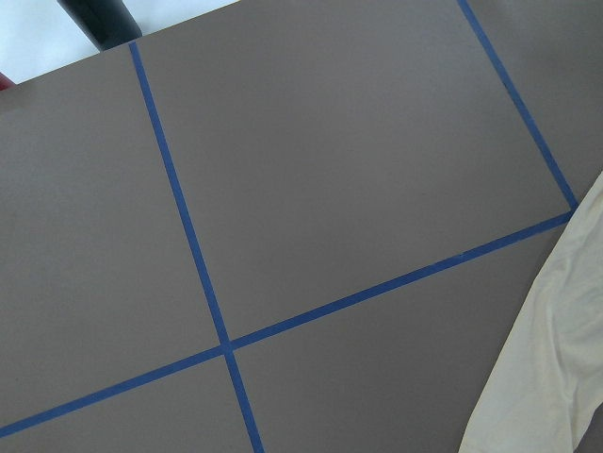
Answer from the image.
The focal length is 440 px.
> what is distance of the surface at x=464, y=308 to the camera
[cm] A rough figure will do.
45 cm, roughly.
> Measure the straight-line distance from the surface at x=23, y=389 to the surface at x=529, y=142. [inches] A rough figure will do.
My estimate is 24 in.
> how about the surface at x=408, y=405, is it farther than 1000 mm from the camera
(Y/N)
N
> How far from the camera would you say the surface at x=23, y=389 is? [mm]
The camera is 472 mm from the surface at x=23, y=389.
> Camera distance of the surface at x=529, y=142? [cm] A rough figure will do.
Roughly 49 cm from the viewpoint.
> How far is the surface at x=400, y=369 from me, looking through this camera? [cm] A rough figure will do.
Roughly 45 cm from the viewpoint.
